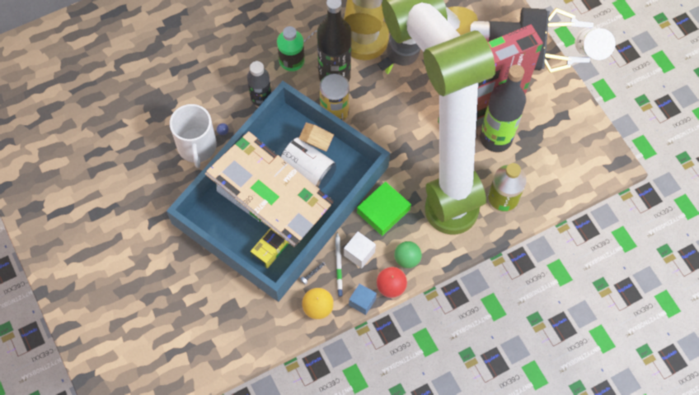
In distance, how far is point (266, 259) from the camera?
2.225m

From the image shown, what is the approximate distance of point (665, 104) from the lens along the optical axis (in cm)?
335.9

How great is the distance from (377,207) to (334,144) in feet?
0.648

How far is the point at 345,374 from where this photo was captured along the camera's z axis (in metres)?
3.002

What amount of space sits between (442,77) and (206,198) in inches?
28.11

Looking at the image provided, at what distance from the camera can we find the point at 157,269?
2.255 metres

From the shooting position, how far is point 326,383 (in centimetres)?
299.0

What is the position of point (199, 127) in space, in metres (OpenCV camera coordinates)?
(-0.341, -0.161, 2.382)

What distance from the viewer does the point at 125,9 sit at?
8.257 ft

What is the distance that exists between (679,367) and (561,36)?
1.144 metres

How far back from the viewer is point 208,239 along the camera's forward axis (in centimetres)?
220.3

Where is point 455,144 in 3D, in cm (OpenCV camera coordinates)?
(20.6, -10.3, 202.6)

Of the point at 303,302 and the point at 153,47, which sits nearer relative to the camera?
the point at 303,302

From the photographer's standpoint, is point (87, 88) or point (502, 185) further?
point (87, 88)

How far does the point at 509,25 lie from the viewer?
92.13 inches

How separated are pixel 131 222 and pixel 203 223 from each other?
0.158m

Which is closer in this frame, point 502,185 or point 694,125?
point 502,185
